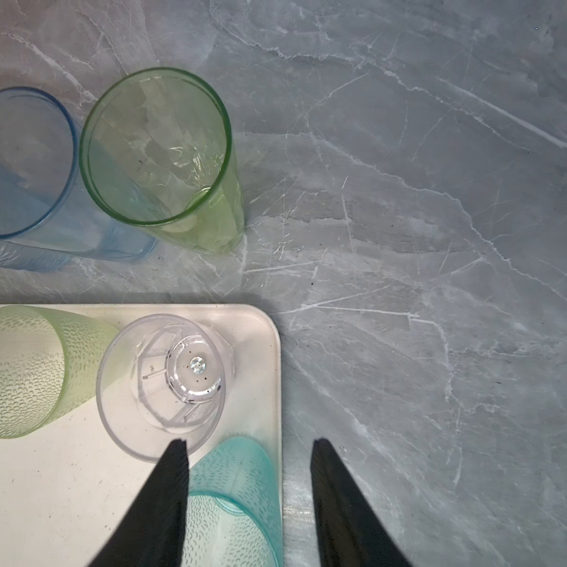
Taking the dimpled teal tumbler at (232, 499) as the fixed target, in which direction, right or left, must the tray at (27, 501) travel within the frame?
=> Right
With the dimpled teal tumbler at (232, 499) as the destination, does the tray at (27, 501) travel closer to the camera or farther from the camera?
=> Closer
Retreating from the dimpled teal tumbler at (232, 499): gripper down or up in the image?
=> Up
